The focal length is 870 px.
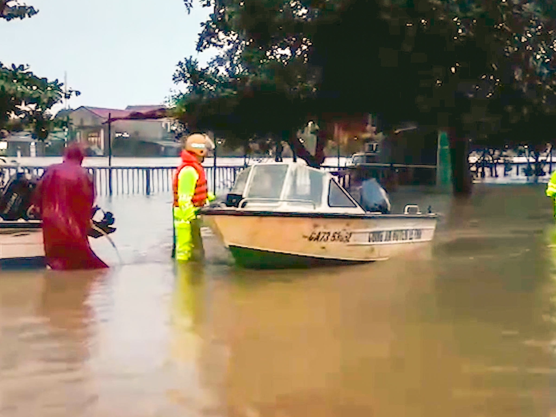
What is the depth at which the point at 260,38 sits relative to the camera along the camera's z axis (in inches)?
1037

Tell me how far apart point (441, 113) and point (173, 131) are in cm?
1040

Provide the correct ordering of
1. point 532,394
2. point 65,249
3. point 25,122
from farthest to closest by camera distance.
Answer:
point 25,122 → point 65,249 → point 532,394

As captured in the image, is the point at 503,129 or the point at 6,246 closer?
the point at 6,246

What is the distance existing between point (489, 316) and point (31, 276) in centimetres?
577

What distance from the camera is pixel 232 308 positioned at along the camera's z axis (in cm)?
904

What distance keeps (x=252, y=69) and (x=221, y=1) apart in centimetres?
338

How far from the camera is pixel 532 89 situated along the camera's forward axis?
24.7 metres

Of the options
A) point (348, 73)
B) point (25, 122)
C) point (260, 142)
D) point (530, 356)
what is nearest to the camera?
point (530, 356)

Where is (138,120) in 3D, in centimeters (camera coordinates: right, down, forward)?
(-467, -292, 2915)

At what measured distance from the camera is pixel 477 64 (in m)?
24.6

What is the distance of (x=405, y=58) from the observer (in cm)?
2450

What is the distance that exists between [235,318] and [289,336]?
1007 mm

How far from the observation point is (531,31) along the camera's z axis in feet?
77.2

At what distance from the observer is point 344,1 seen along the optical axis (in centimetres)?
2351

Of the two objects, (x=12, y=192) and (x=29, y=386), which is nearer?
(x=29, y=386)

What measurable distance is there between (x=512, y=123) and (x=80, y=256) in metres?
18.7

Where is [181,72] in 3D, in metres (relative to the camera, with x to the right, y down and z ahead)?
(-3.10, -4.38, 28.16)

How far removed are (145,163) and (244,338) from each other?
74.7 feet

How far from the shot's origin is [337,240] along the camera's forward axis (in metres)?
11.3

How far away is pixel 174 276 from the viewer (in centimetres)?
1127

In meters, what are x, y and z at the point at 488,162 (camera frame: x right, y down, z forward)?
(11.63, -2.54, 47.67)
